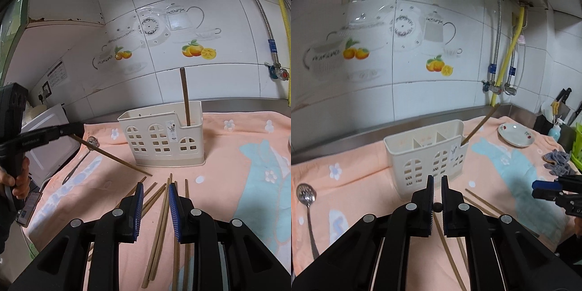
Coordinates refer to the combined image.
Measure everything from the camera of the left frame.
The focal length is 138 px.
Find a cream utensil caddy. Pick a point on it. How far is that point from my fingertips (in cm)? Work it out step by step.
Where the fingertips would meet: pixel (155, 190), depth ~ 12.9 cm
Cream utensil caddy: pixel (164, 139), depth ~ 30.6 cm
Forward = object depth - fingertip depth = 30.6 - 12.9 = 17.7 cm
Right of the fingertips ~ 2.0 cm
Down from the fingertips ~ -6.6 cm
Total distance = sqrt(forward**2 + right**2 + down**2) = sqrt(17.7**2 + 2.0**2 + (-6.6)**2) = 19.0 cm
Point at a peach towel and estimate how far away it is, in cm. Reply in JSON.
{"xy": [233, 156], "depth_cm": 31.3}
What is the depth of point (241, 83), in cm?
31.6
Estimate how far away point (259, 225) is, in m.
0.16
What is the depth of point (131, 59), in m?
0.38
